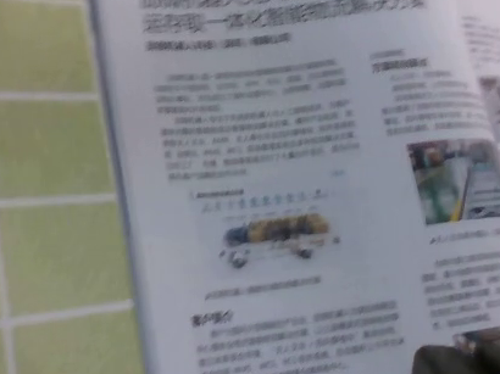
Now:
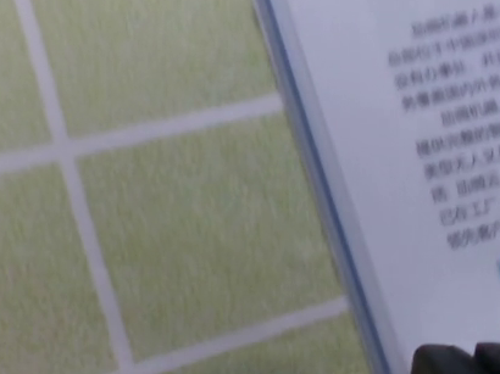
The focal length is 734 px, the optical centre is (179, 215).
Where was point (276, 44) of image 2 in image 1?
[105, 98]
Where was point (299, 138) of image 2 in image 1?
[111, 145]
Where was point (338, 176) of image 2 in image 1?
[129, 168]
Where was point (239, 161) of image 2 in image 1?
[78, 150]
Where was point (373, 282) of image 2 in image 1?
[141, 221]
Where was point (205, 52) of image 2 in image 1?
[66, 95]
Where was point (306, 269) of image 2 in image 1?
[106, 208]
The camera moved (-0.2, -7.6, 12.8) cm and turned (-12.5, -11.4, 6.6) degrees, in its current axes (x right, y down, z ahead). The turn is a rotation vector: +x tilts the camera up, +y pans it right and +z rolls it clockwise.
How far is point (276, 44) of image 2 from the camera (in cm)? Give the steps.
Same point in image 1: (105, 98)
Lens distortion: small
With the camera's turn undone = (105, 98) rotated by (12.5, 11.4, -6.6) degrees = (228, -73)
Parallax in y = -73 - 44 = -117 px
Pixels from centre = -73 - 215 = -288 px
Depth = (focal length * move down - pixels from centre * move ahead) / parallax = (734 * (-7.6) - (-288) * 12.8) / (-117) = (-5578.4 - (-3686.4)) / (-117) = -1892 / (-117) = 16.2 cm
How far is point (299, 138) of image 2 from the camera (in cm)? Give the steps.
Same point in image 1: (111, 145)
Lens distortion: small
With the camera's turn undone = (111, 145) rotated by (12.5, 11.4, -6.6) degrees = (240, -23)
Parallax in y = -23 - 138 = -161 px
Pixels from centre = -23 - 215 = -238 px
Depth = (focal length * move down - pixels from centre * move ahead) / parallax = (734 * (-7.6) - (-238) * 12.8) / (-161) = (-5578.4 - (-3046.4)) / (-161) = -2532 / (-161) = 15.7 cm
